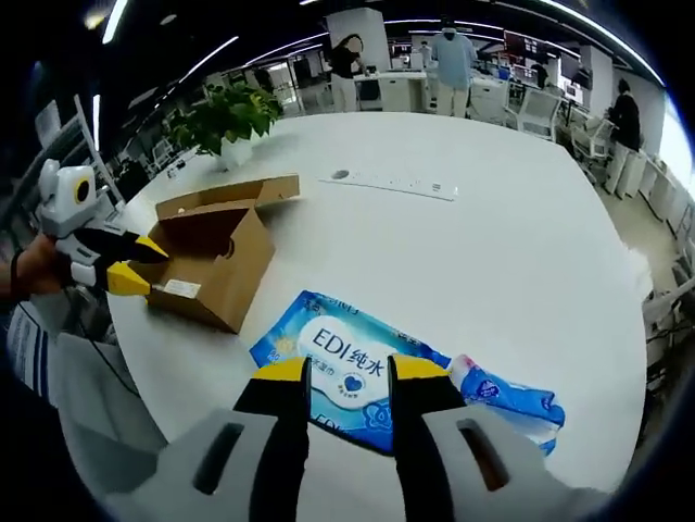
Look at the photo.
[request] Which is the far one, the flat grey strip near x=391, y=186 or the table near x=488, y=250?
[reply] The flat grey strip
[request] The potted plant near x=223, y=114 is how far from the camera? (in cm)
[reply] 51.4 cm
[request] How far off is the box near x=211, y=256 from the potted plant near x=223, y=114? (in cm)
[reply] 46.2 cm
[request] What's the z-distance of the pack near x=337, y=347 from the camera? (in cm)
[reply] 20.7 cm
[request] the point at x=515, y=346 vs the box near x=211, y=256, which is further away
[reply] The box near x=211, y=256
